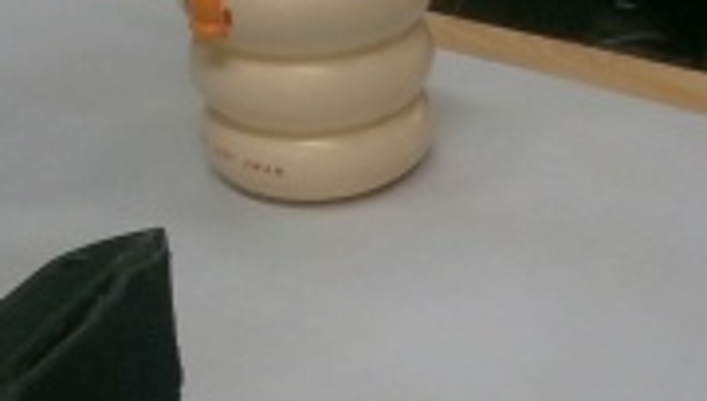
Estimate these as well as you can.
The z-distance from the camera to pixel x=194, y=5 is 32.6cm.
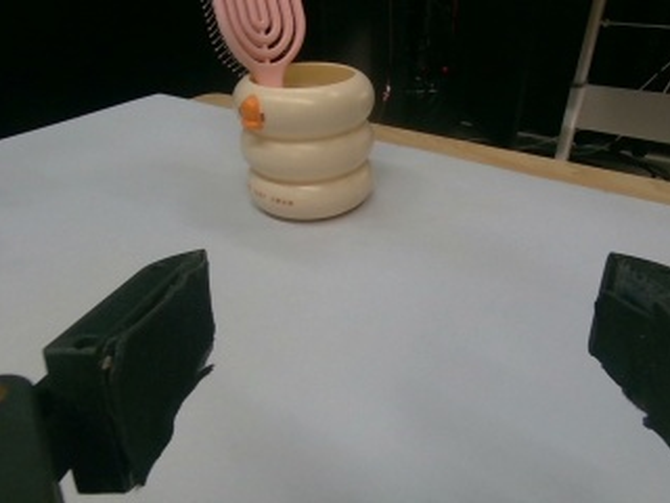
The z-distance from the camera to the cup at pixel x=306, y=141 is 31.4cm.
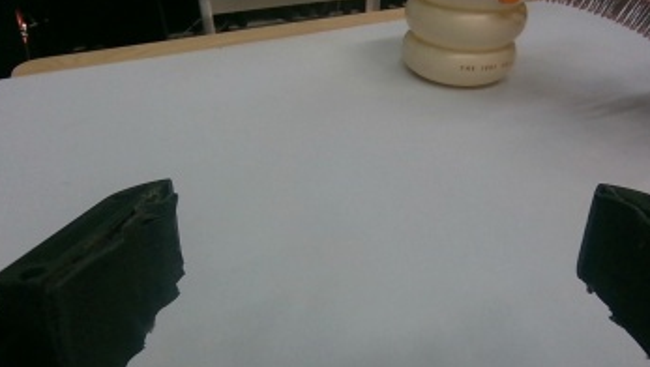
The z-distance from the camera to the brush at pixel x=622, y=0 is 27.2cm.
